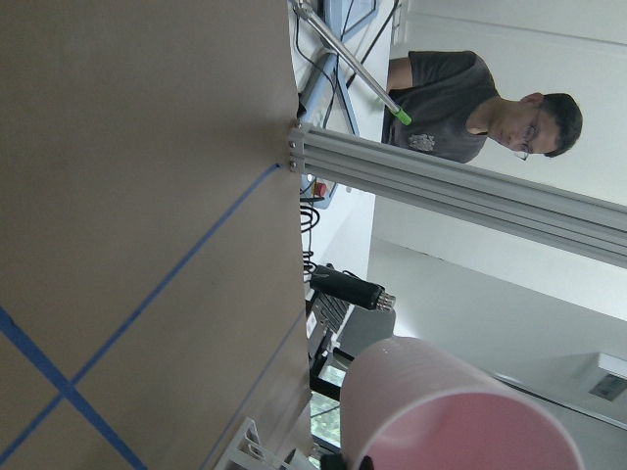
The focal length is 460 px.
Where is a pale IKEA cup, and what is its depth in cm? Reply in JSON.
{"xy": [418, 381], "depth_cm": 17.2}
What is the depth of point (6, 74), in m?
0.255
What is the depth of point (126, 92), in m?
0.337
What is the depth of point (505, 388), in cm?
17.0
